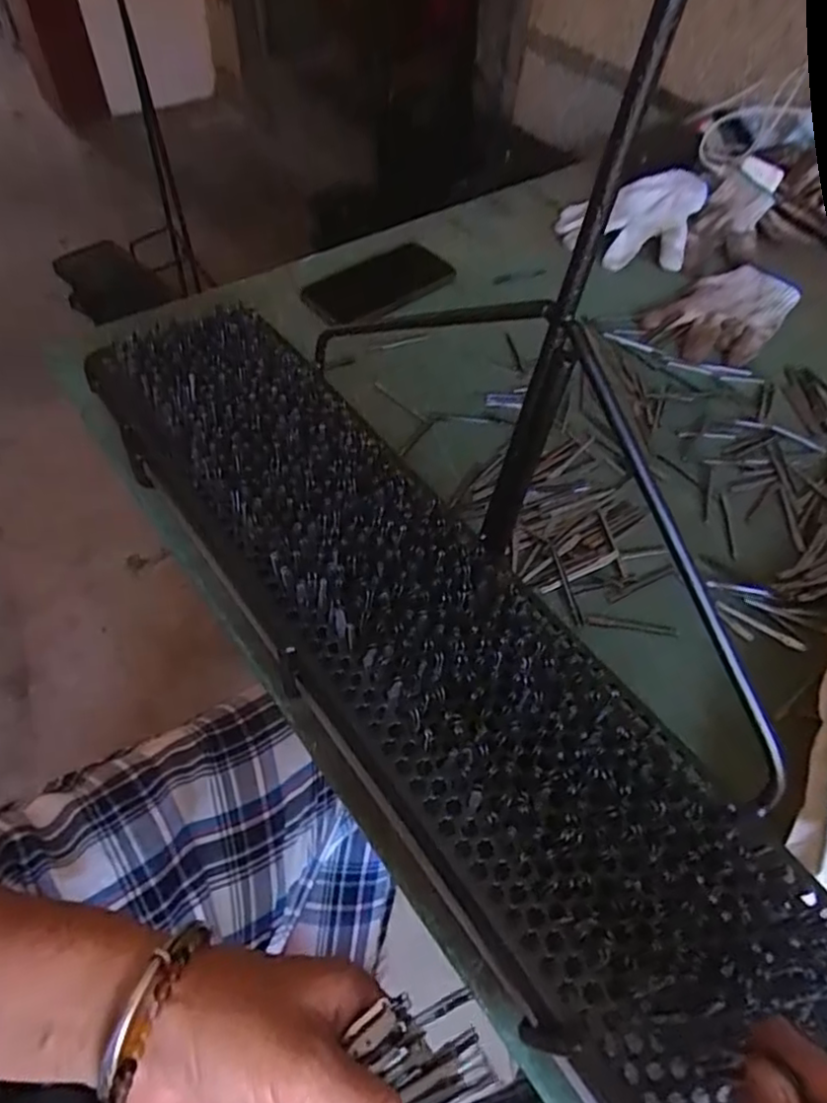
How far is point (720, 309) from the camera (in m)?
0.671
